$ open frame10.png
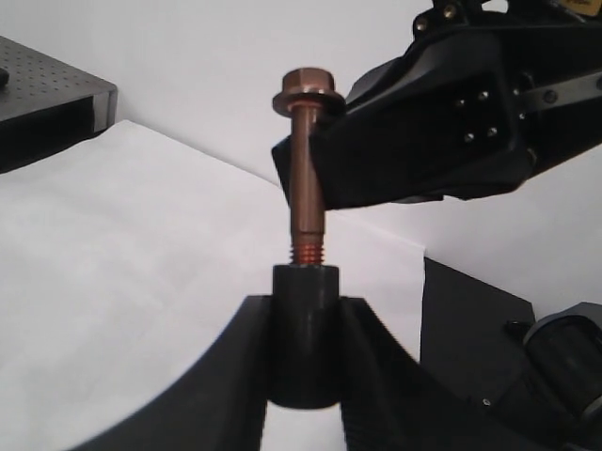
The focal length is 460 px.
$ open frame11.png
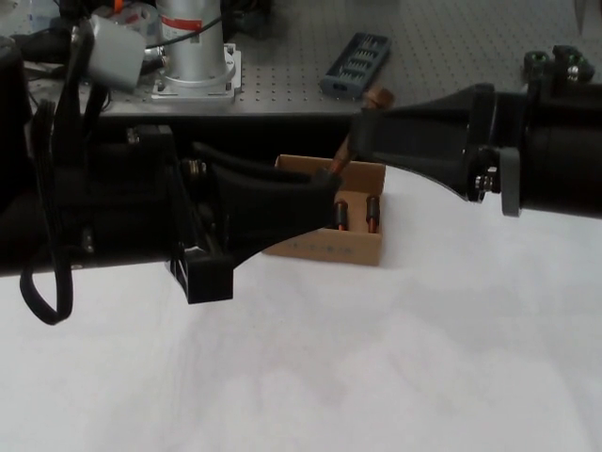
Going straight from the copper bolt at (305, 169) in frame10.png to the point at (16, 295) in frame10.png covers 44.3 cm.
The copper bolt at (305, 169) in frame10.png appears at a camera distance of 12.3 cm.
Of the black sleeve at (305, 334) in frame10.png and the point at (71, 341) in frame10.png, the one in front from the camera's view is the black sleeve at (305, 334) in frame10.png.
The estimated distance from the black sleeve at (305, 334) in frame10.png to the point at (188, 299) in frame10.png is 43.7 cm.
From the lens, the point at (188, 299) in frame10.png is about 51.7 cm away.
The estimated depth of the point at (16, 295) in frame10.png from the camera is 45.5 cm.
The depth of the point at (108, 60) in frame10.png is 77.4 cm.
